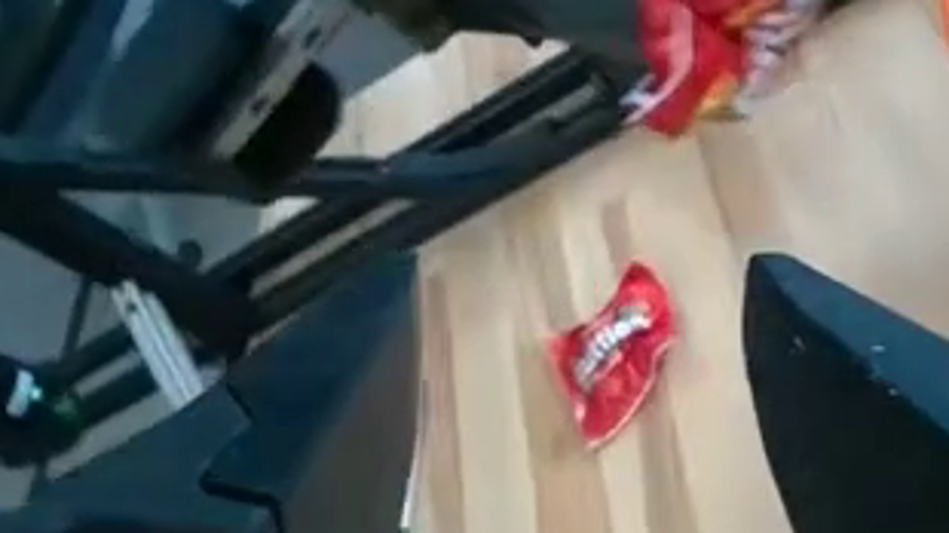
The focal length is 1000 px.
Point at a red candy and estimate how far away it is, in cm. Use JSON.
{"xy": [604, 356], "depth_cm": 51.1}
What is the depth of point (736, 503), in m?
0.45
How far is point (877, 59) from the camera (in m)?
0.53
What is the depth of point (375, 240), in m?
0.69
